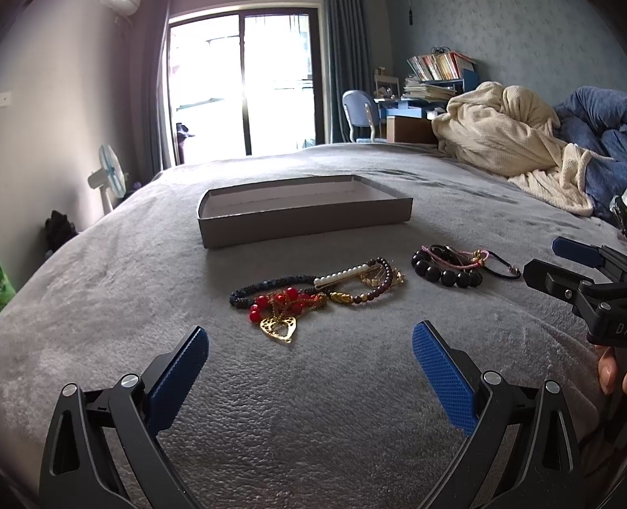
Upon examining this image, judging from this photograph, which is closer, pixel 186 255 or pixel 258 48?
pixel 186 255

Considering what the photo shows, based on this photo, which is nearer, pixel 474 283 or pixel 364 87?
pixel 474 283

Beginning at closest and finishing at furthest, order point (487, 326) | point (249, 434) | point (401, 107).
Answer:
point (249, 434), point (487, 326), point (401, 107)

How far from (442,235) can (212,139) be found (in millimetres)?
3036

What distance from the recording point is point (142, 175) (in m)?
2.074

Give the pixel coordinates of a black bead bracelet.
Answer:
(446, 274)

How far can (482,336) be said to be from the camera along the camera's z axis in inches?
5.08

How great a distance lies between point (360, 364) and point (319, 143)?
2.818 metres

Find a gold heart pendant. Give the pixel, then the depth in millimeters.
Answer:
(280, 328), 159 millimeters

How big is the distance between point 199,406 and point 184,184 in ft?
2.335

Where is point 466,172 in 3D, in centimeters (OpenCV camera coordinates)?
(64.2, -34.6, 87.8)

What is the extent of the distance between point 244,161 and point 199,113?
2.268m

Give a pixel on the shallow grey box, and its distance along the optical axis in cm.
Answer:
(303, 219), 29.8 cm

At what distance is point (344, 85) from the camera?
6.966 ft

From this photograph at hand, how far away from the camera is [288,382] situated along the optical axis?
0.389 ft

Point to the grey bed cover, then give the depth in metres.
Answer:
(106, 313), 0.162 metres

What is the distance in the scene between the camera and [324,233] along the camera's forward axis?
0.314m

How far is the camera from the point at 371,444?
0.280 ft

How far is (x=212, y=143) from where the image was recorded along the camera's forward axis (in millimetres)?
2663

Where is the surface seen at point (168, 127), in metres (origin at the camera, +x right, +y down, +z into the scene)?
(-1.516, -1.335, 2.080)

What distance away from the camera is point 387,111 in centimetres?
185.3
